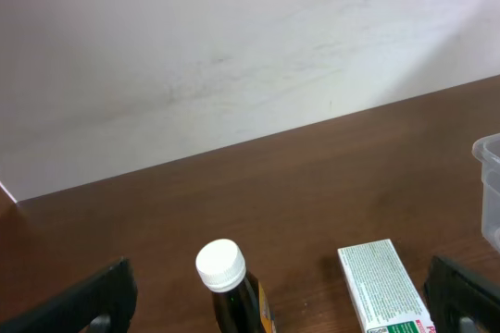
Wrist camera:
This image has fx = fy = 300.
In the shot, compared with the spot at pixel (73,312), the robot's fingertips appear higher.
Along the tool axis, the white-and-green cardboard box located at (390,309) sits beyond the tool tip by 8.7 cm.
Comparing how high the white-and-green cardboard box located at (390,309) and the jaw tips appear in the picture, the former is lower.
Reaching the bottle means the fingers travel 2.6 cm left, 8.4 cm down and 5.7 cm forward.
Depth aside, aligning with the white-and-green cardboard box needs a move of 8.2 cm right and 12.6 cm down.
